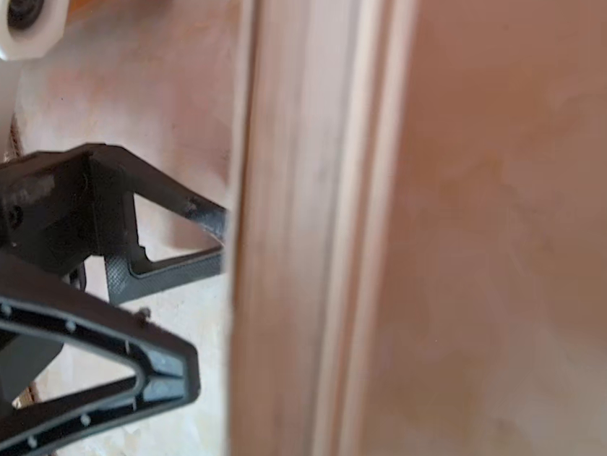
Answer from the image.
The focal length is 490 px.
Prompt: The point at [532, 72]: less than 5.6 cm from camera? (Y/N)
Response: N.

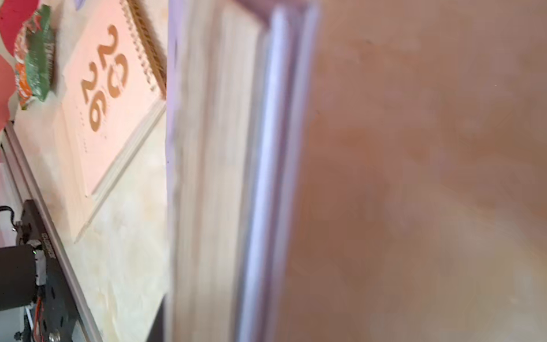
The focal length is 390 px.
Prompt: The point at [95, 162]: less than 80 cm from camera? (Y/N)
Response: Y.

